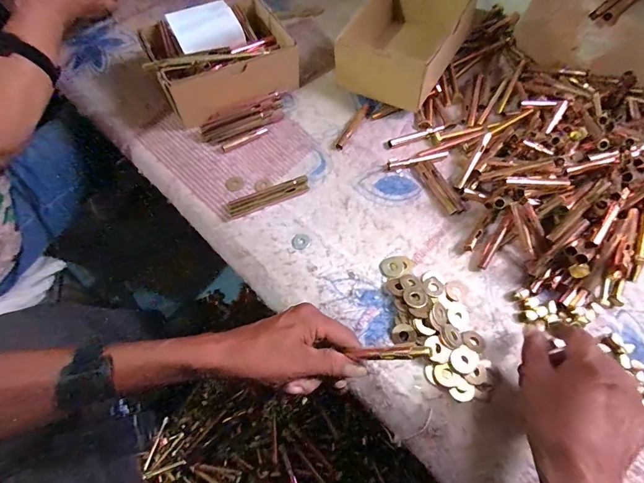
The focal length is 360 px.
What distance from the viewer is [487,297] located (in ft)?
1.342

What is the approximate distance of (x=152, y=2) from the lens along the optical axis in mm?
590

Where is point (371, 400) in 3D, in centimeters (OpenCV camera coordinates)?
(4.9, 15.9, 36.3)

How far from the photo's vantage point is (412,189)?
472 millimetres

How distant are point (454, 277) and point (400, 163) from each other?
0.166 m

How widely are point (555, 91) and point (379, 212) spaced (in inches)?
12.15

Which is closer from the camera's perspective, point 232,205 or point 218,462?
point 232,205

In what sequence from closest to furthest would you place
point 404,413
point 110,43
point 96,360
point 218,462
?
point 96,360
point 404,413
point 110,43
point 218,462

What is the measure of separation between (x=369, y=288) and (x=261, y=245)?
13.6 cm

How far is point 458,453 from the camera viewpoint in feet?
1.085

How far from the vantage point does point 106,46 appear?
0.539m

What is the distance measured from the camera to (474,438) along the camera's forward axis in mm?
336

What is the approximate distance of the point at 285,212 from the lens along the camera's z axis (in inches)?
17.72

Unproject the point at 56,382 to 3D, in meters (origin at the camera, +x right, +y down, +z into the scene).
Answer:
(-0.203, 0.108, 0.277)

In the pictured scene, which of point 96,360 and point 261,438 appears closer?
point 96,360

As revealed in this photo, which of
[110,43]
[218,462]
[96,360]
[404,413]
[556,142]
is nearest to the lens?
[96,360]

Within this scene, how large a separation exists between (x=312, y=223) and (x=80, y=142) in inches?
17.87

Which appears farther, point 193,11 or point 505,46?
point 505,46

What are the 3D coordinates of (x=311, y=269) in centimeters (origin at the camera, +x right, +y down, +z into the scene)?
(-1.2, 3.2, 41.5)

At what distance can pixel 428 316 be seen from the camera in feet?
1.237

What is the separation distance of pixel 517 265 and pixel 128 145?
1.709 feet

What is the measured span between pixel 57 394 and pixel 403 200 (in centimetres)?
39.8

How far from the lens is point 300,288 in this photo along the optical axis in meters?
0.407
